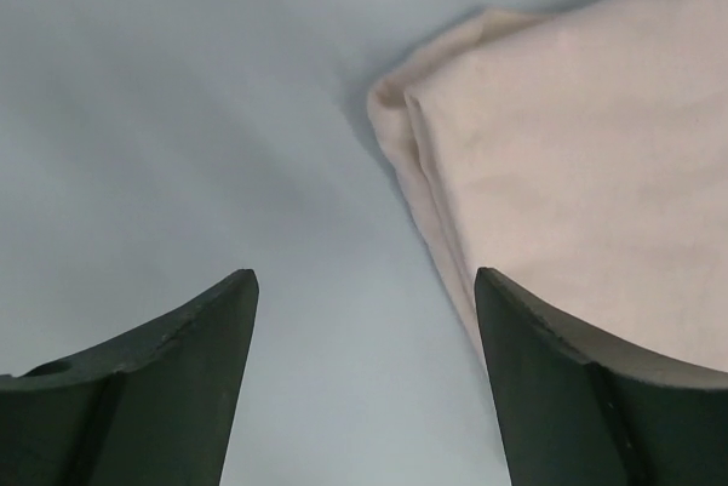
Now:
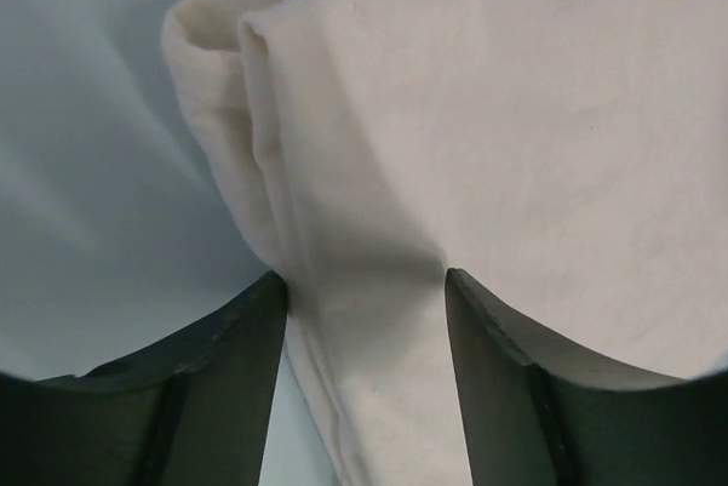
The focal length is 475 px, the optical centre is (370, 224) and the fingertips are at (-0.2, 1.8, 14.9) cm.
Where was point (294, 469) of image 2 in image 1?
[471, 409]
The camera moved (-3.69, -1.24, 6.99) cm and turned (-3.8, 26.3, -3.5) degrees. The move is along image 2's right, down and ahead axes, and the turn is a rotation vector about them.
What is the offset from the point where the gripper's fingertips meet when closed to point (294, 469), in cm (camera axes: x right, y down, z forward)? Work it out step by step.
In image 1: (471, 409)
Lens distortion: small
With the camera's turn undone = (471, 409) rotated by (3.8, -26.3, 3.5) degrees = (239, 375)
Disparity in y = 375 − 469 = -94 px
Pixels from centre = 375 − 224 = 151 px
Depth = (focal length × move down − pixels from centre × move ahead) / disparity = (475 × (-1.24) − 151 × 6.99) / (-94) = (-589 − 1055.49) / (-94) = -1644.49 / (-94) = 17.5 cm
Right of the camera = (x − centre x) × depth / focal length = (294 − 370) × 17.5 / 475 = -2.8 cm
Down from the camera = (y − centre y) × depth / focal length = (469 − 224) × 17.5 / 475 = 9.0 cm
Offset = (right, down, depth) − fingertips = (-2.8, 9.0, 17.5) − (-0.2, 1.8, 14.9) = (-2.6, 7.2, 2.6) cm
Between the fingers? no
